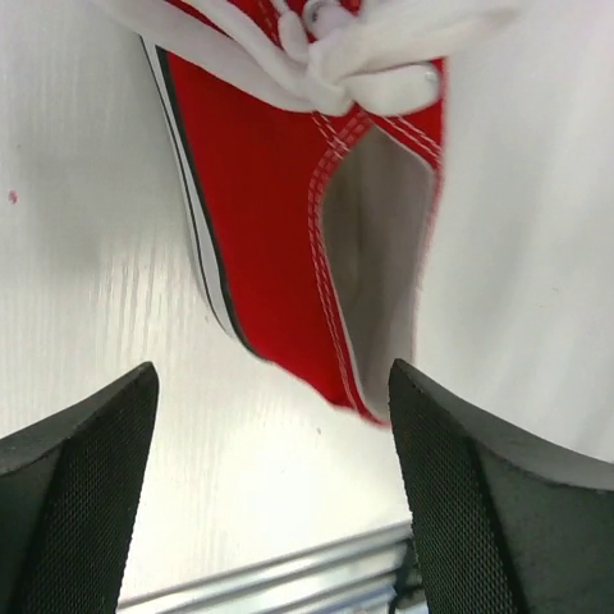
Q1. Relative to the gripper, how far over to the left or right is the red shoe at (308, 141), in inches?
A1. right: 0.4

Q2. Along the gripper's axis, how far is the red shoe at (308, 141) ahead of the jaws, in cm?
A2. 3.9

